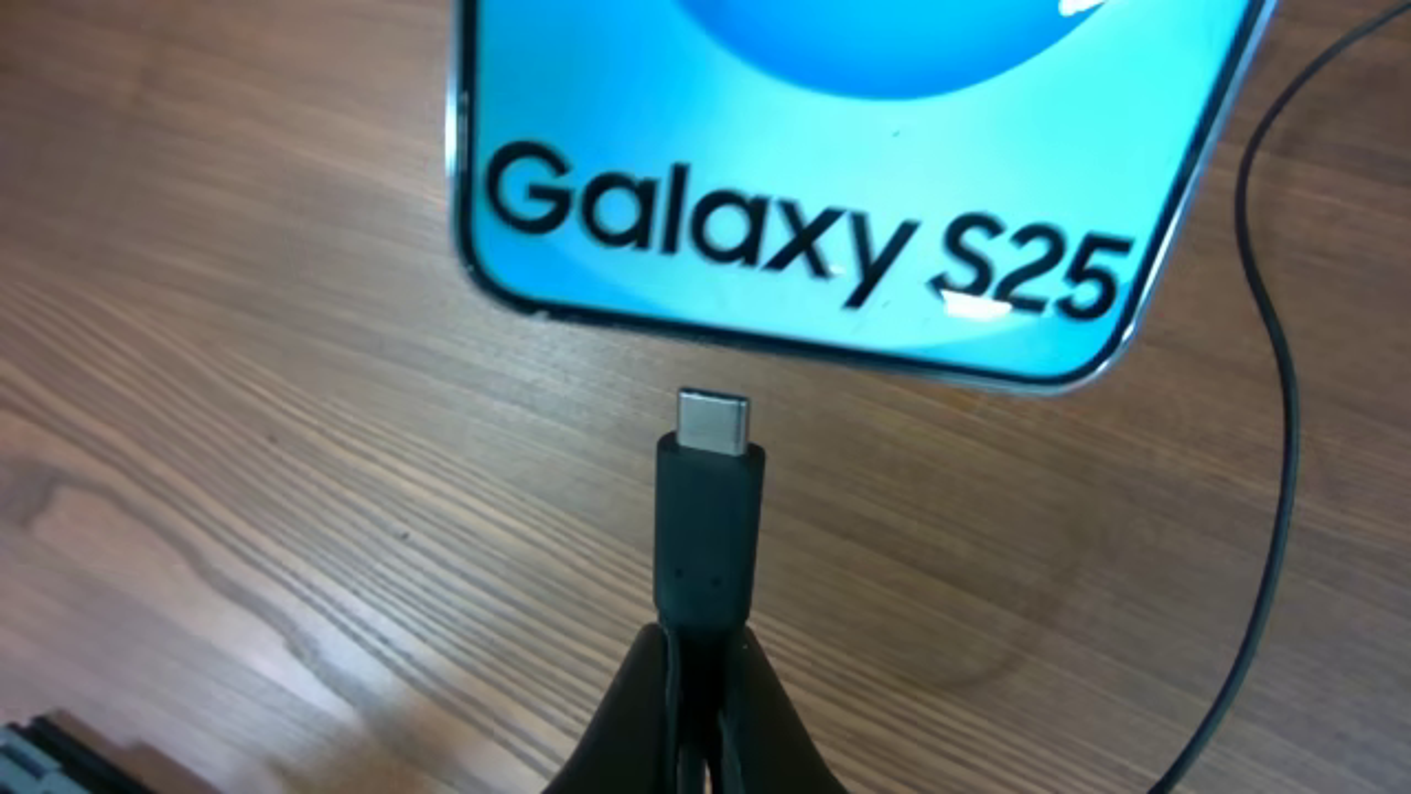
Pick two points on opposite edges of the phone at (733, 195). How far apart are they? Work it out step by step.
Real size ≈ 6.9 cm
Opposite edges: (455, 195), (1189, 195)
Apparent size = 1189 − 455 = 734 px
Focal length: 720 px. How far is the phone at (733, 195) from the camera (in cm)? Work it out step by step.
Depth = focal length × real size ÷ apparent size = 720 × 6.9 ÷ 734 = 6.8 cm
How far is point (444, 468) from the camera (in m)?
0.38
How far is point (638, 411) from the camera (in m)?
0.36
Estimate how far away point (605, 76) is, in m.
0.07
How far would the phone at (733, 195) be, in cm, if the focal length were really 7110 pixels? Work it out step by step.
Depth = focal length × real size ÷ apparent size = 7110 × 6.9 ÷ 734 = 66.8 cm
